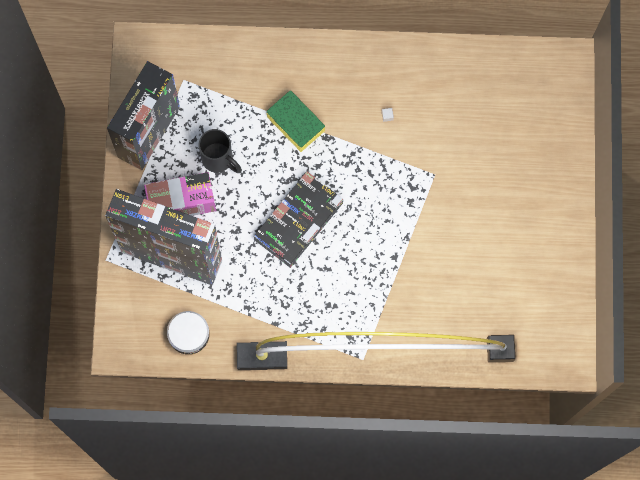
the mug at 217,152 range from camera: 3.5 metres
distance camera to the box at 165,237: 3.2 metres
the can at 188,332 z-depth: 3.4 metres
